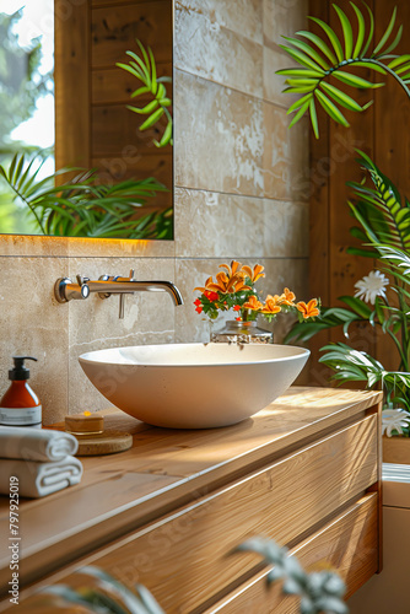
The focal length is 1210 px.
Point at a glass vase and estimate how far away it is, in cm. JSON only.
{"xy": [242, 333], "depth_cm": 242.8}
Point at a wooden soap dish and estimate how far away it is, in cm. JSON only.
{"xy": [96, 435], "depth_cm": 193.1}
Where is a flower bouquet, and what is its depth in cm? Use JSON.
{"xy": [248, 297], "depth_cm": 241.7}
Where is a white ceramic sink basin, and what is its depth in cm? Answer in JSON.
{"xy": [194, 381], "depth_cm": 194.6}
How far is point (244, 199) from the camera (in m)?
2.916
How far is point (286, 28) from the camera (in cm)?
318.9
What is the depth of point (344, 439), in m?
2.280
